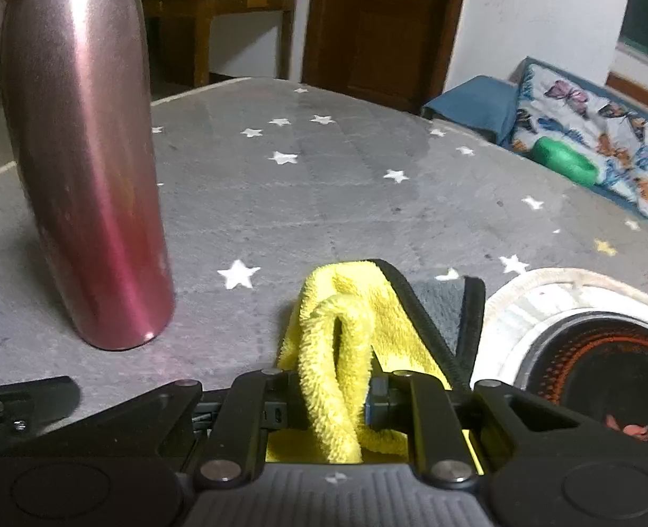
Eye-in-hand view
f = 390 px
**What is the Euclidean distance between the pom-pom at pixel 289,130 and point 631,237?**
I don't see any pom-pom in this image.

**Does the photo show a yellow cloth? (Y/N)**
Y

